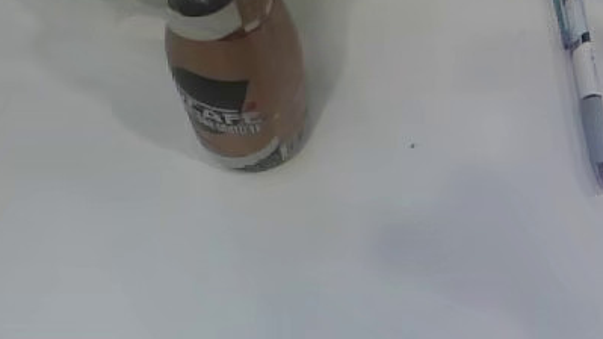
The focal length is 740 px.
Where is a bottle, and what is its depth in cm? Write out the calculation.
Location: (236, 61)
Opposite edges: (167, 43), (294, 29)
Apparent size = sqrt((294 - 167)^2 + (43 - 29)^2) = 128 px
Real size ≈ 5.2 cm
Distance from the camera = focal length * real size / apparent size = 740 * 5.2 / 128 = 30.1 cm
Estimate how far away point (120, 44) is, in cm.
40.1
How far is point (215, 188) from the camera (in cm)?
37.8
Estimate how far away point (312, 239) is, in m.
0.37
